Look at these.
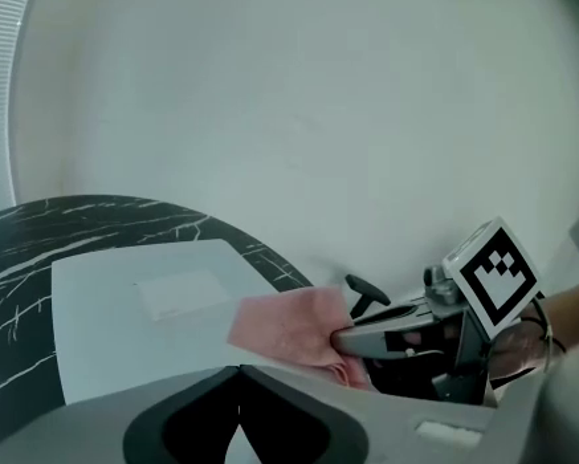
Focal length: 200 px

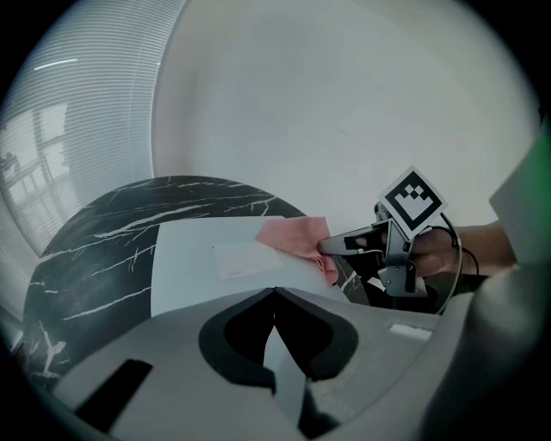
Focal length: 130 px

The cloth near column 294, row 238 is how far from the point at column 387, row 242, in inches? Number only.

5.5

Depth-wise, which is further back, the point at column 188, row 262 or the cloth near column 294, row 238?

cloth near column 294, row 238

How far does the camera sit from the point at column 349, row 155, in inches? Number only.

21.3

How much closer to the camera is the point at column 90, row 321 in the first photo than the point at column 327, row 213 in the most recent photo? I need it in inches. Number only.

24.3

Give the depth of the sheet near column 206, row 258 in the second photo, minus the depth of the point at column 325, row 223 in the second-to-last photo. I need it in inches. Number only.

-25.2

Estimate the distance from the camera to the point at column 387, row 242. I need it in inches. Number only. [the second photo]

4.9

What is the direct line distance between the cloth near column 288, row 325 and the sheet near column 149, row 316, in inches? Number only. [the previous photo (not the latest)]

5.3

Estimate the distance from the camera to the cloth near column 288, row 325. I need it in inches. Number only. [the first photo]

7.5

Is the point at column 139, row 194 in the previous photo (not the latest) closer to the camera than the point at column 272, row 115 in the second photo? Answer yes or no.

no

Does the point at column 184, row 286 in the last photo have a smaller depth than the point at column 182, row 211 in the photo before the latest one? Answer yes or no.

yes

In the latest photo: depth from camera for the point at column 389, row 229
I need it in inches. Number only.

4.9

